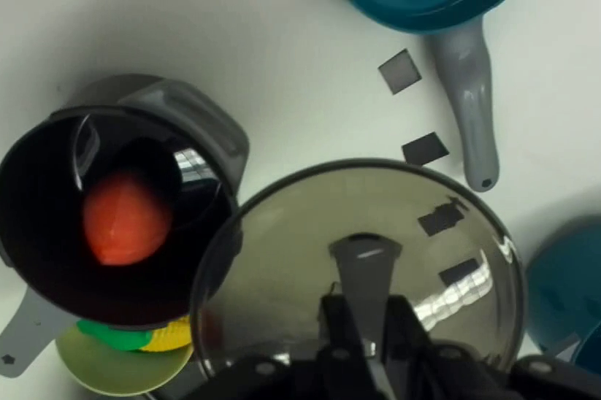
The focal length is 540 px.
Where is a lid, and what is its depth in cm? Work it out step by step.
Position in the image: (365, 228)
Edge pixels: (199, 267), (519, 262)
Apparent size = sqrt((519 - 199)**2 + (267 - 262)**2) = 320 px
True size ~ 10.5 cm
Distance = focal length * true size / apparent size = 540 * 10.5 / 320 = 17.7 cm
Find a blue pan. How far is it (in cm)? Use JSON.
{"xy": [462, 60], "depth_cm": 28.1}
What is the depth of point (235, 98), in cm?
30.6
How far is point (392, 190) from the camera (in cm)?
17.1
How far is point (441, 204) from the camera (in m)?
0.17
